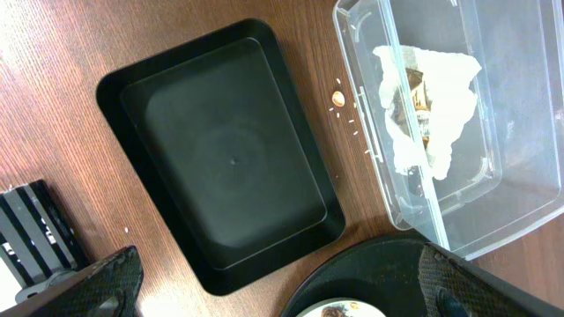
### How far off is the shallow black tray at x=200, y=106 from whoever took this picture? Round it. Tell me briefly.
It's 33 cm away.

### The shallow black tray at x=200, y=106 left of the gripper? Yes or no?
yes

